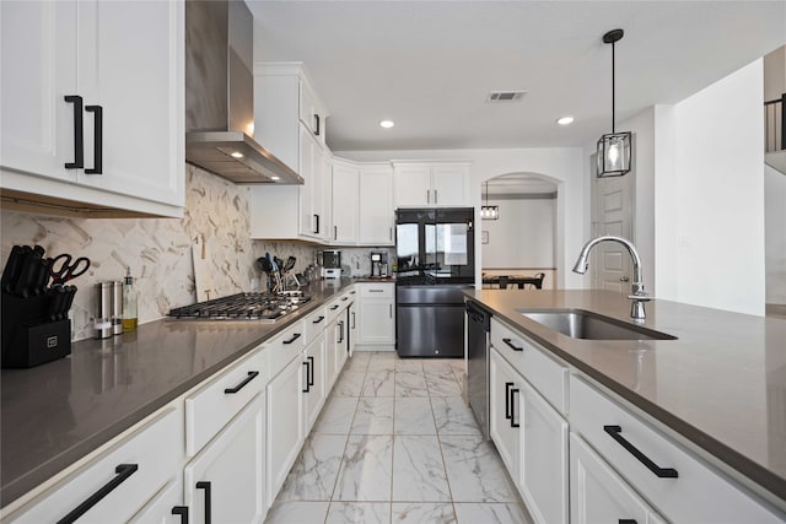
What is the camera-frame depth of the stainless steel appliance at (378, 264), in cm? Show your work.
Opposite edges: (379, 251), (379, 277)
Real size across the line of sight ≈ 37.0 cm
Apparent size = 277 - 251 = 26 px
Focal length ≈ 350 px
Distance = focal length · real size / apparent size = 350 · 37.0 / 26 = 498.1 cm
